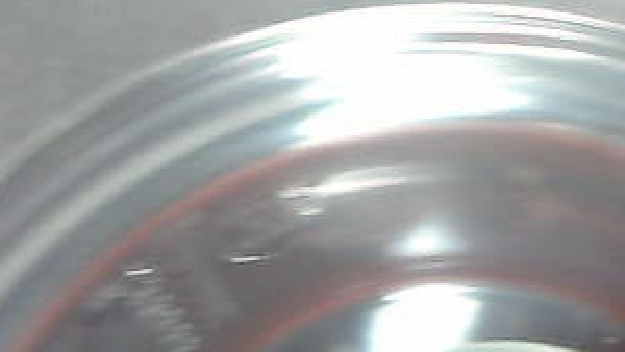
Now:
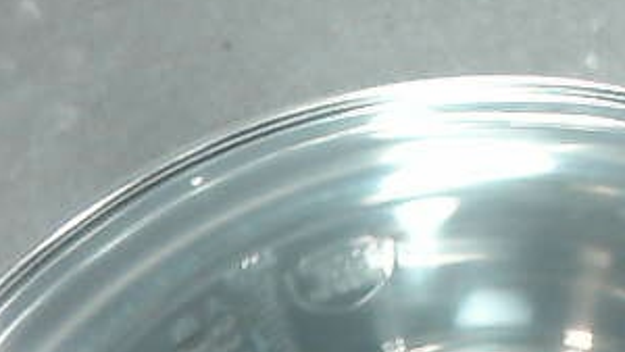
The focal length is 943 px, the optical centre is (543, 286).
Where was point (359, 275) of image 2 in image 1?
[288, 220]
